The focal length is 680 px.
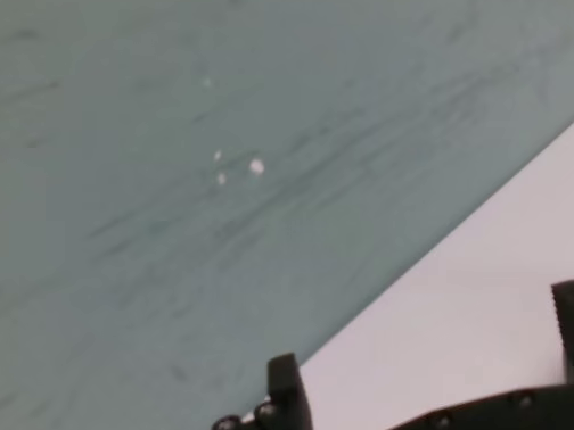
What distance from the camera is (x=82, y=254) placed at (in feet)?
1.147

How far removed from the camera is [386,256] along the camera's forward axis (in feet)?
1.592

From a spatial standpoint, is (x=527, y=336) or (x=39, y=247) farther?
(x=527, y=336)

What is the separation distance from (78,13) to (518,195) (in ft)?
1.199

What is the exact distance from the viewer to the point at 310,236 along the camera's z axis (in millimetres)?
443

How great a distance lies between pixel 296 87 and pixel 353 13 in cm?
7.4

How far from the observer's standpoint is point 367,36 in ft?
1.552

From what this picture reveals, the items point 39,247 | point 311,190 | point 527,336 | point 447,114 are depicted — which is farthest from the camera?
point 447,114

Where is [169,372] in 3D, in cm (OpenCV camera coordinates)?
(-6.6, 8.8, 38.1)

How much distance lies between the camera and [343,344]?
44.4 cm

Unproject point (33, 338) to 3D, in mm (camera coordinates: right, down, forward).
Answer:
(-124, 61, 335)

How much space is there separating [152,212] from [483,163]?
29.4cm

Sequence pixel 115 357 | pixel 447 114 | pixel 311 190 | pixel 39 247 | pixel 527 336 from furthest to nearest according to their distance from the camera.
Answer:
pixel 447 114, pixel 311 190, pixel 527 336, pixel 115 357, pixel 39 247

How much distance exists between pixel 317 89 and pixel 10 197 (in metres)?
0.206

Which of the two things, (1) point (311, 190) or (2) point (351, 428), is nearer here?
(2) point (351, 428)

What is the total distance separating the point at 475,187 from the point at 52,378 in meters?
0.351

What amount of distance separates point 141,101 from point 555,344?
0.261 meters

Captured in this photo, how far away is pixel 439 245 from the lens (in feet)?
1.711

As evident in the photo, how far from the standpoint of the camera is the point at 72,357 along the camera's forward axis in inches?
13.66

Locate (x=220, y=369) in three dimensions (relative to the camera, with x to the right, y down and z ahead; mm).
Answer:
(-39, 91, 401)

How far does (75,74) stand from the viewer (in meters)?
0.347

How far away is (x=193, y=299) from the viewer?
0.389 metres

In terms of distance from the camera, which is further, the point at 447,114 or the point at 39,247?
the point at 447,114
